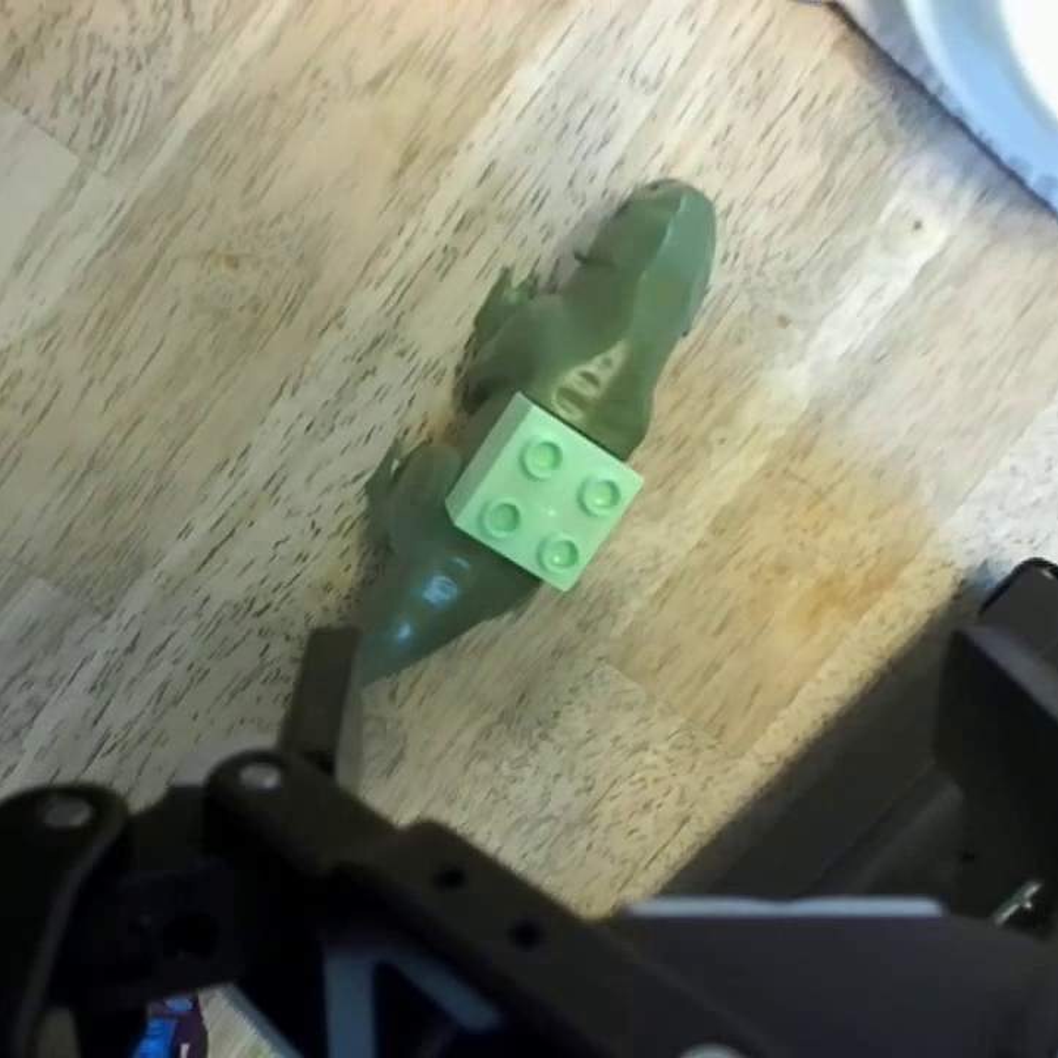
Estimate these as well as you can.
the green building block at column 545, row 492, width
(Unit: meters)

0.036m

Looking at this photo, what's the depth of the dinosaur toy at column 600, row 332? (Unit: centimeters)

25.0cm

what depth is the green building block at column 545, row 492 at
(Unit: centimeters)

23.9cm

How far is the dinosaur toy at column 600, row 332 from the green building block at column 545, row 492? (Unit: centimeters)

4.1cm

